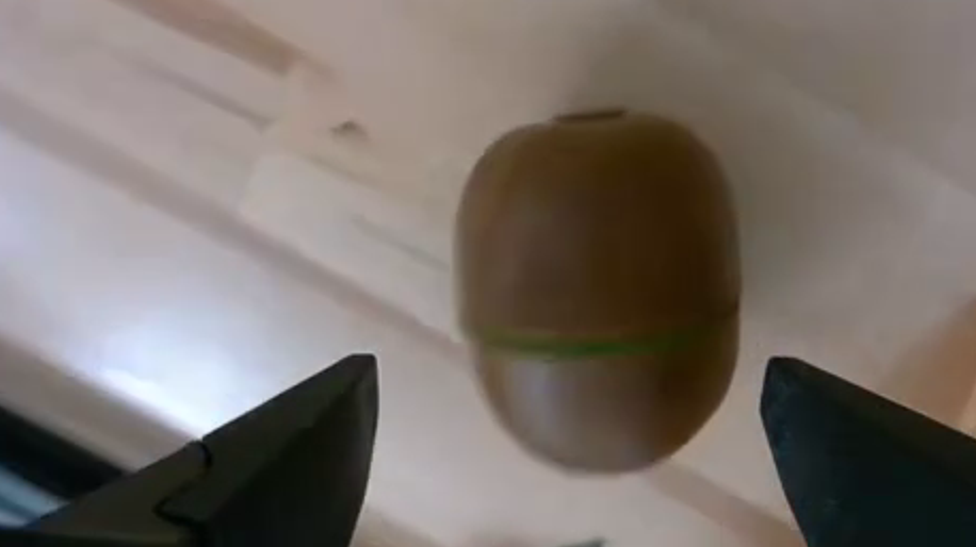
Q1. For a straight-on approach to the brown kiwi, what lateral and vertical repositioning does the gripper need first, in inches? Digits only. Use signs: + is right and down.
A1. (0, -1)

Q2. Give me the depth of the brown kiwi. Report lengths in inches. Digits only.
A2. 4

